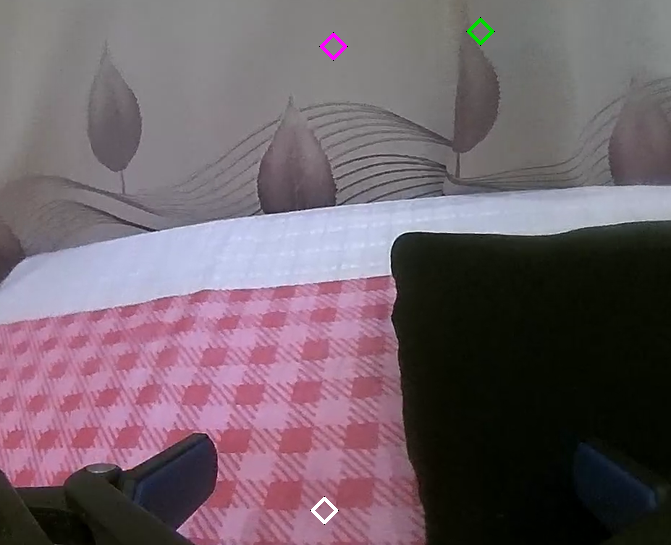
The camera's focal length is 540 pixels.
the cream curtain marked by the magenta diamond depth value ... 315 mm
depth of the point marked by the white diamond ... 162 mm
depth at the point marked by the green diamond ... 283 mm
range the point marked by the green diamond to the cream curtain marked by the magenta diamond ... 91 mm
